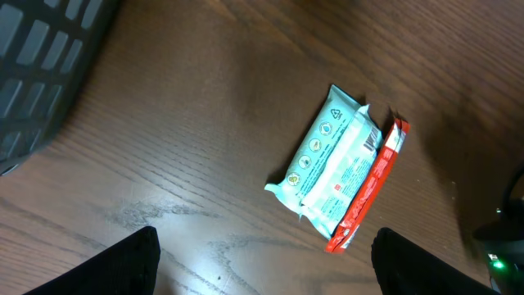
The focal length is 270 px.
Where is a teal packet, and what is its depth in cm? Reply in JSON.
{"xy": [328, 170], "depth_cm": 25.3}
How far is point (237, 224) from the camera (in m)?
0.27
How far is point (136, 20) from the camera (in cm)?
24.2
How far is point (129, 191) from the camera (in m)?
0.26
